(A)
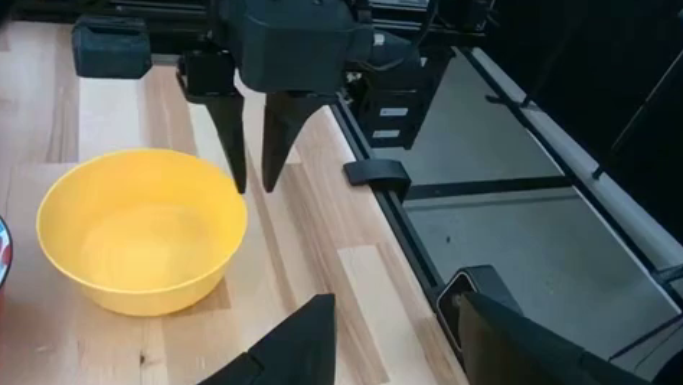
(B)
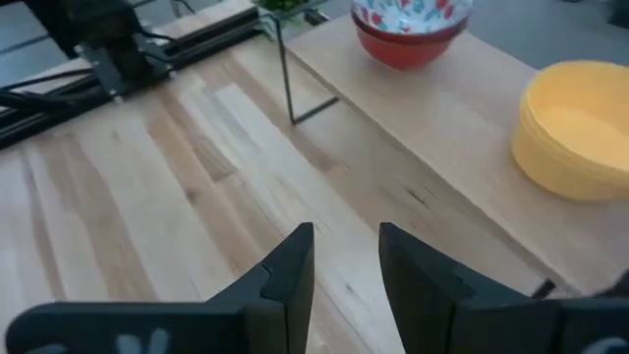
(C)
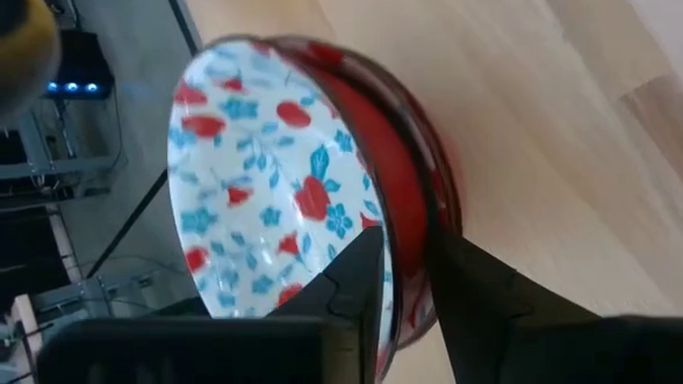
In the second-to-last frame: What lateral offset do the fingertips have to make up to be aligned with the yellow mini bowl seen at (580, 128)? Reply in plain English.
Seen from the wrist camera, the yellow mini bowl seen at (580, 128) is offset from the fingertips by 0.224 m to the right.
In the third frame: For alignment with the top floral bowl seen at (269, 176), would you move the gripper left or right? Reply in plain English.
Horizontally, the top floral bowl seen at (269, 176) is offset from the gripper to the left.
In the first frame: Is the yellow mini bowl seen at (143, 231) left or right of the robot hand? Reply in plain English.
The side of the gripper that the yellow mini bowl seen at (143, 231) is on is the left.
